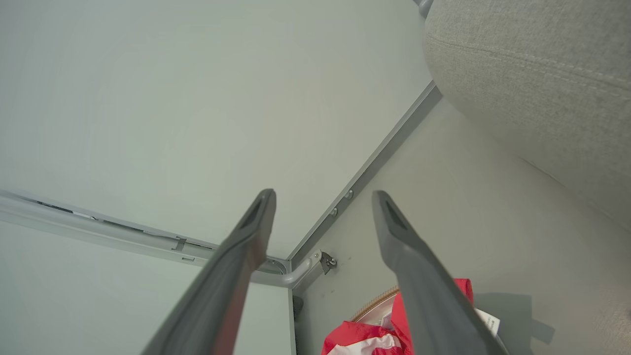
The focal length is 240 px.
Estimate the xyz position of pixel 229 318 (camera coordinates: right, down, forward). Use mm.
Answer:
(-23, 38, 63)

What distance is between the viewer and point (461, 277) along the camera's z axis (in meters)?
0.479

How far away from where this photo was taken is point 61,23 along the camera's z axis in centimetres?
45.6

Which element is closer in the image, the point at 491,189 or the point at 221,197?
the point at 491,189

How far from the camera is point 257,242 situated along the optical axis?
0.280 ft

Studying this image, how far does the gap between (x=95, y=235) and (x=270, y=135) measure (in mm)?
581

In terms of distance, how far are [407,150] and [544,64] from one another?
578 mm

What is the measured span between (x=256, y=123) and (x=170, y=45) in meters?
0.254

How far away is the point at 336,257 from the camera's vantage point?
0.850m

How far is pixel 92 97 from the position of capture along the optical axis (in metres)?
0.548

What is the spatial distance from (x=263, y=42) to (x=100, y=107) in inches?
16.68

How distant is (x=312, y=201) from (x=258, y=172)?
0.218 m

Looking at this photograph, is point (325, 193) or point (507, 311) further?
point (325, 193)

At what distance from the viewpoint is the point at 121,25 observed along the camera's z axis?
0.483 metres

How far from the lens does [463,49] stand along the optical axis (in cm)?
25.9

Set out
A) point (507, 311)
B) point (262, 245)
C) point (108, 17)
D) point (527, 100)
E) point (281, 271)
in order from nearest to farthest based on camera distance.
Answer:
point (262, 245)
point (527, 100)
point (507, 311)
point (108, 17)
point (281, 271)

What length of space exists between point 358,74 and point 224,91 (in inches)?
13.35

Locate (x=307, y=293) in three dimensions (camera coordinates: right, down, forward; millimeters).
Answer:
(-30, 450, 924)

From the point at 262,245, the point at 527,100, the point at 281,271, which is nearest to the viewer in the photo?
the point at 262,245

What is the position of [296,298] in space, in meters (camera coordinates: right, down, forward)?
(-0.074, 0.473, 0.935)

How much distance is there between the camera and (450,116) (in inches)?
25.58

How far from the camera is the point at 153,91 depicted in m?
0.567

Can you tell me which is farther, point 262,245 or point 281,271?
point 281,271
